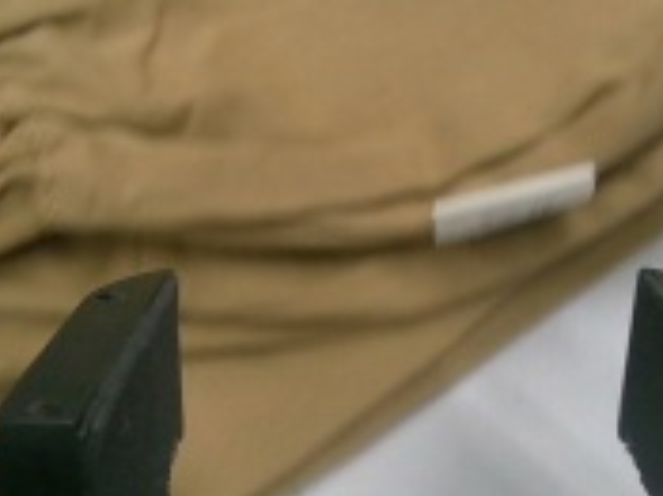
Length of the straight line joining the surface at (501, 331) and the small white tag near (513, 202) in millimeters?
Roughly 23 mm.
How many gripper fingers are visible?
Two
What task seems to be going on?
A gripper seems to be positioned to handle a piece of fabric.
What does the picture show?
A blurry close-up shows creased tan cloth with a small white label, lying on a white surface between two dark gripper fingers.
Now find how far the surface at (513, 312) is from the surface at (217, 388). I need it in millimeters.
Roughly 56 mm.
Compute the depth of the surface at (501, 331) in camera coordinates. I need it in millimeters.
Roughly 148 mm.
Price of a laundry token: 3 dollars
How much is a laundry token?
3 dollars
